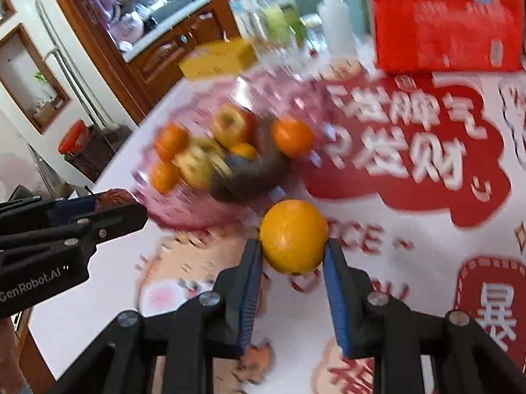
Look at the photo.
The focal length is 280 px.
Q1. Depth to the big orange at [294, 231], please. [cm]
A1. 11.2 cm.

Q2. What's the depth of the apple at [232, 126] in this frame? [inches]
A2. 14.1 in.

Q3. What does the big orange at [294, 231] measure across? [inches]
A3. 1.2 in.

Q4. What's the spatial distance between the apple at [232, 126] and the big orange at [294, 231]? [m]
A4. 0.273 m.

